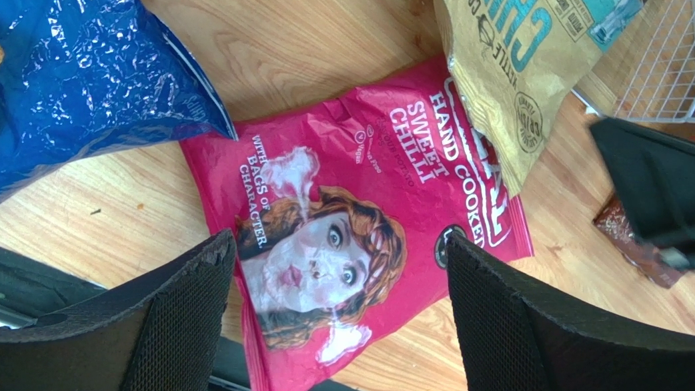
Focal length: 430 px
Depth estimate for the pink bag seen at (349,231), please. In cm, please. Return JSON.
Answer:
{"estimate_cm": 27.2}
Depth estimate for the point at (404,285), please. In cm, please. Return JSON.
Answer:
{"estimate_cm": 29.6}
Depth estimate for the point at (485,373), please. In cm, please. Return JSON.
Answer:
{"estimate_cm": 10.8}
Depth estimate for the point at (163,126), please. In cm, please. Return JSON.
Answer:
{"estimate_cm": 20.3}
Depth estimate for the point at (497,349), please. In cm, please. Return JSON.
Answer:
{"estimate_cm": 10.1}
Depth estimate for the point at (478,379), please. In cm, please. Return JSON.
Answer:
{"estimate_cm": 11.4}
